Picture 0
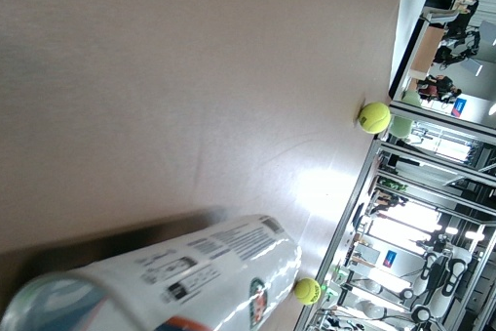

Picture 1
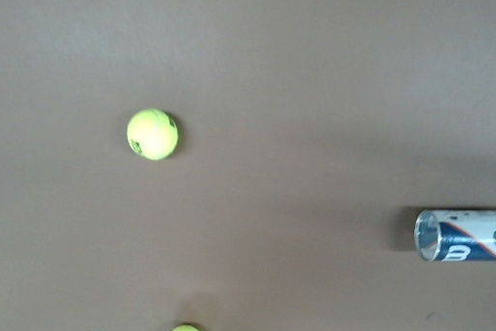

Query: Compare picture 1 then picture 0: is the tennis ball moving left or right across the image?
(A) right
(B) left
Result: A
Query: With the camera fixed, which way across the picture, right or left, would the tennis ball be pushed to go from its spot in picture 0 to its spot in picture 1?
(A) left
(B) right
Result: A
